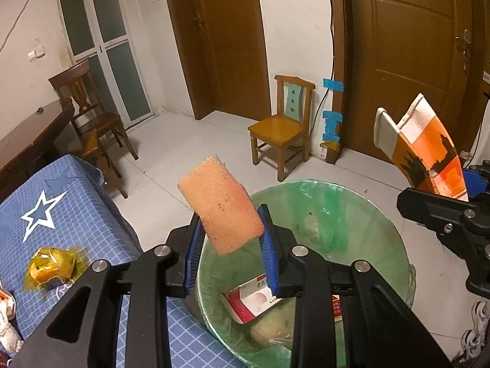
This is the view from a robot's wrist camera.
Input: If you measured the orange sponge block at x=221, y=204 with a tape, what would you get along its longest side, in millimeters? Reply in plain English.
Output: About 46 mm, I think.
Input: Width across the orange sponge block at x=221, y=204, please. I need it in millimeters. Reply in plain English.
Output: It's about 26 mm across.
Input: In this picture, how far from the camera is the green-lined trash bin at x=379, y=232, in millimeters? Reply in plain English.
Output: Close to 198 mm.
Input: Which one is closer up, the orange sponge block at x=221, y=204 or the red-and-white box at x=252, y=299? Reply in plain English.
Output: It's the orange sponge block.
